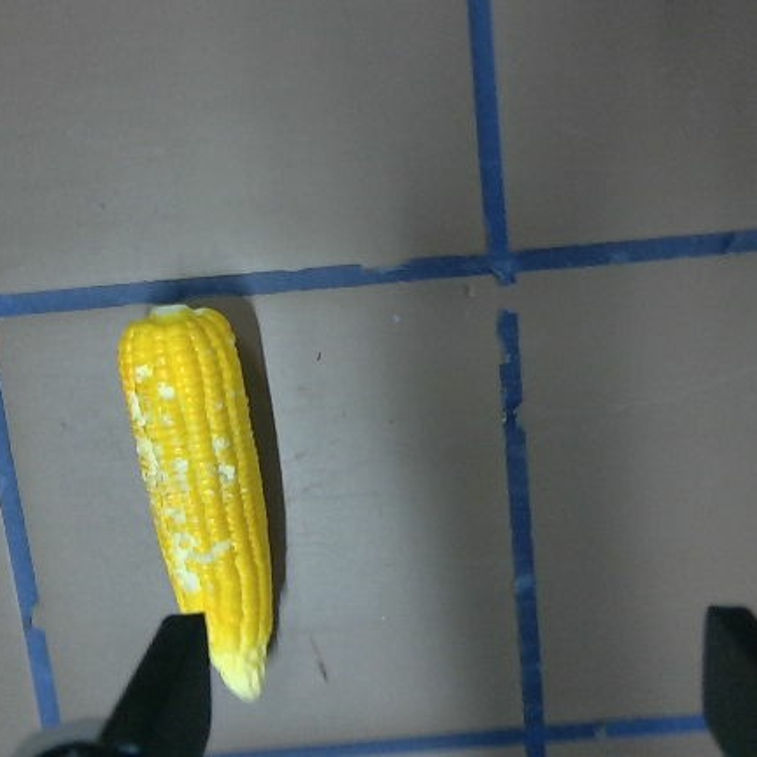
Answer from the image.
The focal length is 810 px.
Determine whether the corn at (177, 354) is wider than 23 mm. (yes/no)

Yes

